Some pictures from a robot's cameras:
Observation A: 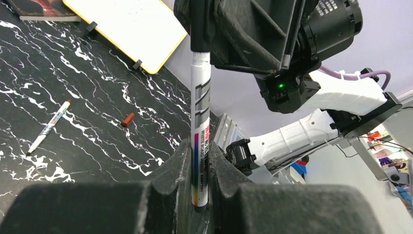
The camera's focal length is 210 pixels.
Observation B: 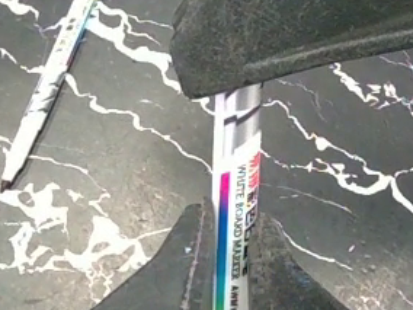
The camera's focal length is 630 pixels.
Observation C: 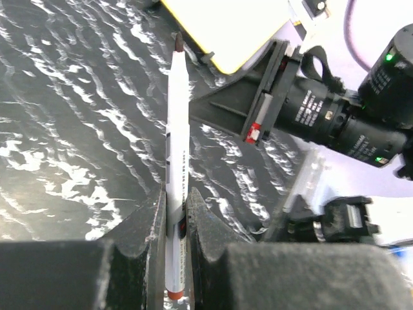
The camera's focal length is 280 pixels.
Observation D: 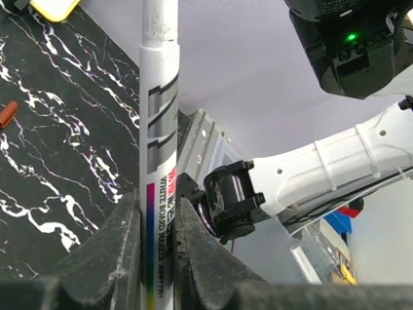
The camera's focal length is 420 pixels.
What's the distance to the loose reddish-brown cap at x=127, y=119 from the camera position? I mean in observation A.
approx. 497 mm
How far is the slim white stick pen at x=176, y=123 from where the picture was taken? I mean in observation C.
approx. 114 mm
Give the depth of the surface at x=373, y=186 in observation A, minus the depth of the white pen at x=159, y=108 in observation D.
2092 mm
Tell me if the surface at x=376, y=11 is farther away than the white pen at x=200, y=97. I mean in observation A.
yes
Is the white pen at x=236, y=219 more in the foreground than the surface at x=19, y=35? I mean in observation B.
yes
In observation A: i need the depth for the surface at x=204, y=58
approx. 100 mm
